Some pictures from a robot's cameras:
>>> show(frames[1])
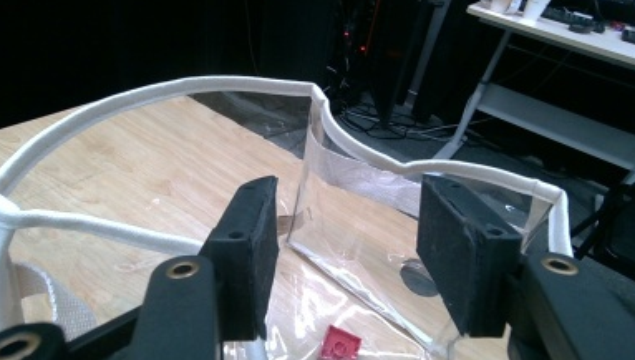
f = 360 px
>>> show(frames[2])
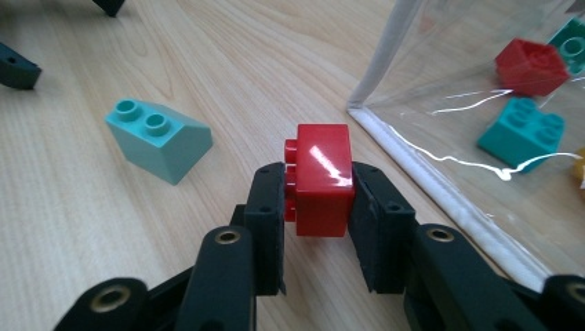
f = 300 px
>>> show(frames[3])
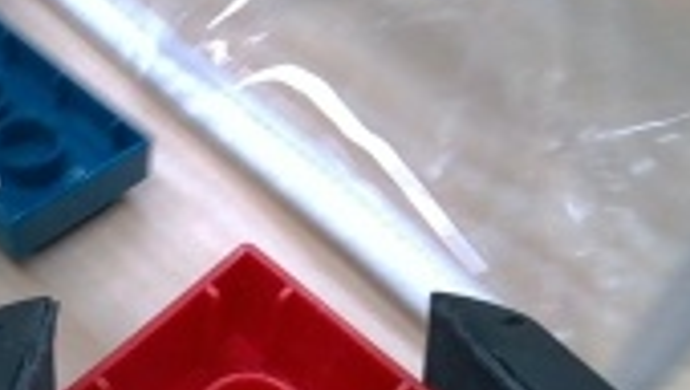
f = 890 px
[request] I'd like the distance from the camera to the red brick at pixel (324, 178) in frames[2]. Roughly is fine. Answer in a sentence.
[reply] The distance between the camera and the red brick at pixel (324, 178) in frames[2] comes out to 87mm.
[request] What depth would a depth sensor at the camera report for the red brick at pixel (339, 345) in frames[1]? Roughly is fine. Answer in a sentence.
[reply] The red brick at pixel (339, 345) in frames[1] appears at a camera distance of 312mm.
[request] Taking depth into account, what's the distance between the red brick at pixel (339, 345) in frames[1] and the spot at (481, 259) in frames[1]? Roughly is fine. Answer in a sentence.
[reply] The Euclidean distance from the red brick at pixel (339, 345) in frames[1] to the spot at (481, 259) in frames[1] measures 274mm.
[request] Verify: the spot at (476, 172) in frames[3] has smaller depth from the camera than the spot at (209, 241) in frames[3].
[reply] No
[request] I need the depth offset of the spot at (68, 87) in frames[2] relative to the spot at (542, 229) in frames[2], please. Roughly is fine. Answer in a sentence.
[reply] The depth offset of the spot at (68, 87) in frames[2] relative to the spot at (542, 229) in frames[2] is 29mm.
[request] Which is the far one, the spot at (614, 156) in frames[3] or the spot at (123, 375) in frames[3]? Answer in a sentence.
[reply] Comparing the spot at (614, 156) in frames[3] with the spot at (123, 375) in frames[3], the object at greater depth is the spot at (614, 156) in frames[3].
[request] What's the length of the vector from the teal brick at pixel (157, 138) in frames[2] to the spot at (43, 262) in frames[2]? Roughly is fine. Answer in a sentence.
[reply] Taking depth into account, the teal brick at pixel (157, 138) in frames[2] and the spot at (43, 262) in frames[2] are 66mm apart.
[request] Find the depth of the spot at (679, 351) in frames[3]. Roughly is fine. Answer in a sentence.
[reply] The spot at (679, 351) in frames[3] is at a depth of 167mm.
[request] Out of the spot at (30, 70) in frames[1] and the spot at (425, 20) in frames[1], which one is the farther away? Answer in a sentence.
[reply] Between the spot at (30, 70) in frames[1] and the spot at (425, 20) in frames[1], the greater distance from the camera belongs to the spot at (425, 20) in frames[1].
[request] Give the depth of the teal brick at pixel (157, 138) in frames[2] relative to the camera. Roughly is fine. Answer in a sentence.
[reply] The teal brick at pixel (157, 138) in frames[2] lies at roughly 125mm from the camera.
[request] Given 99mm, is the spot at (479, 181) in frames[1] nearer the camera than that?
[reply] No
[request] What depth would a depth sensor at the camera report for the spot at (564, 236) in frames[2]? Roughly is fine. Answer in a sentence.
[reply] The distance between the camera and the spot at (564, 236) in frames[2] comes out to 148mm.
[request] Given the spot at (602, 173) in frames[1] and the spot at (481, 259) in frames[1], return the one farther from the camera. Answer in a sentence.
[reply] When the spot at (602, 173) in frames[1] and the spot at (481, 259) in frames[1] are compared by camera distance, the farther is the spot at (602, 173) in frames[1].
